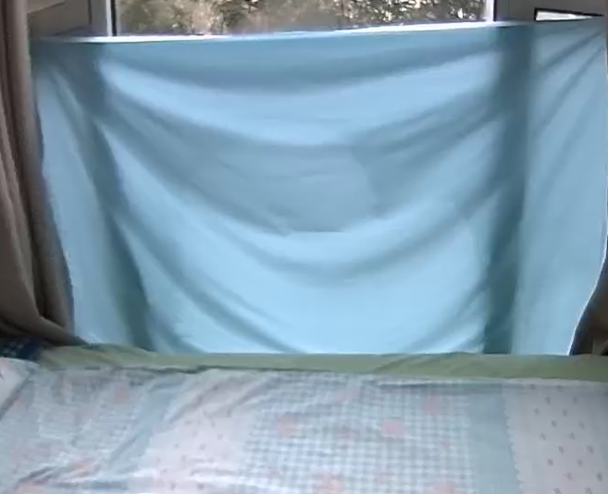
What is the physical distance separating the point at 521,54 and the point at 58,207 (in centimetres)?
113.5

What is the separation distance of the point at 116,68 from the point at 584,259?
1136 millimetres

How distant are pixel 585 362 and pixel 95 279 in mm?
1193

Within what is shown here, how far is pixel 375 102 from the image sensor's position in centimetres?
112.8

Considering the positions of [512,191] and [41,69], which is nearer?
[512,191]

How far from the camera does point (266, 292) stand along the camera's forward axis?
51.76 inches

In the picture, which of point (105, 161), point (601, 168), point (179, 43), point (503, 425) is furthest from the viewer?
point (105, 161)

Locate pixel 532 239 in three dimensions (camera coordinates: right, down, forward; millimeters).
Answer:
(487, -26, 1156)

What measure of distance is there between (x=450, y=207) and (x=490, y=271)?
0.176 m

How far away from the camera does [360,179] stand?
3.883ft

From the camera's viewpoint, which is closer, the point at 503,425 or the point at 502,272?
the point at 503,425

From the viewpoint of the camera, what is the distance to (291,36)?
112.6cm

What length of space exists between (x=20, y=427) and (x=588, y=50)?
1335mm

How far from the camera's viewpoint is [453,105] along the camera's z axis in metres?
1.095

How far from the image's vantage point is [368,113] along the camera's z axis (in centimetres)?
113.6

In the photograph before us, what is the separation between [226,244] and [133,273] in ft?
0.929

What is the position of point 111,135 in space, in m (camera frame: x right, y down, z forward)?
(-0.457, -0.269, 1.272)

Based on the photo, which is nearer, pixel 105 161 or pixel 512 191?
pixel 512 191

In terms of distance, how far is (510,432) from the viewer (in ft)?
2.702

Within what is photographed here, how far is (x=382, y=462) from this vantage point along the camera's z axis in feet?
2.651

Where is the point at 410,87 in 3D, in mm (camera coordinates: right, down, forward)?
(201, -325, 1104)

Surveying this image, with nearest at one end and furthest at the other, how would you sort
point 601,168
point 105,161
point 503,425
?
point 503,425 < point 601,168 < point 105,161

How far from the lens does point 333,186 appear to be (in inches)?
47.18
